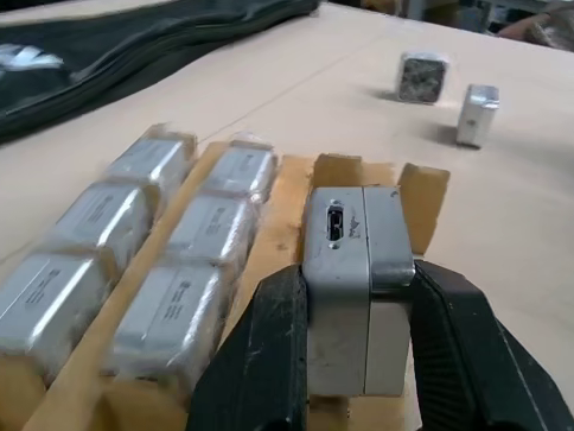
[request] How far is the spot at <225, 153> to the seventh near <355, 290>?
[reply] ~14.8 centimetres
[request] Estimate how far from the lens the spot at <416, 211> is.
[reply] ~23.4 centimetres
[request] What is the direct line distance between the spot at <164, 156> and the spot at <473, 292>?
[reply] ~17.4 centimetres
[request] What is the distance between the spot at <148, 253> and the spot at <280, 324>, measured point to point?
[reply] ~11.5 centimetres
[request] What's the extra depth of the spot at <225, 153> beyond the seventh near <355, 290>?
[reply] ~13.6 centimetres
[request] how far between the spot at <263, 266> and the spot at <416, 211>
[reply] ~9.6 centimetres
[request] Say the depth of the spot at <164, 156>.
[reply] ~22.1 centimetres
